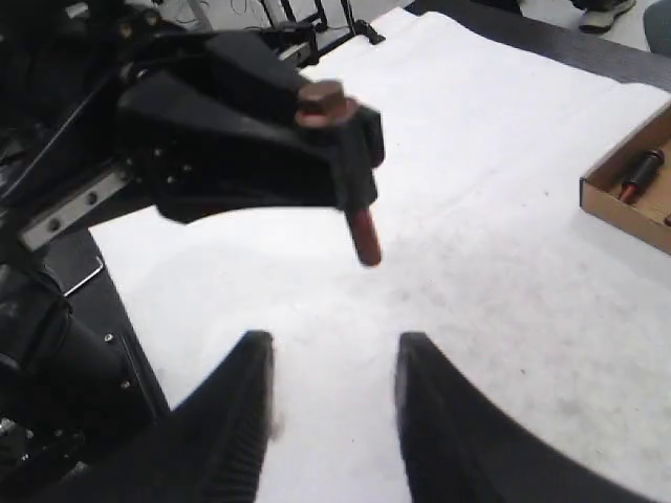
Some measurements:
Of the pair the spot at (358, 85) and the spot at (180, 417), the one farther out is the spot at (358, 85).
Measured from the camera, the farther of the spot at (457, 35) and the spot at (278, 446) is the spot at (457, 35).
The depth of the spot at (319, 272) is 54.3 centimeters.
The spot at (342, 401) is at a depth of 44.2 centimeters.
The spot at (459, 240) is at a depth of 51.6 centimeters.
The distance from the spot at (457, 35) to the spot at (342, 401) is 56.4 centimeters.
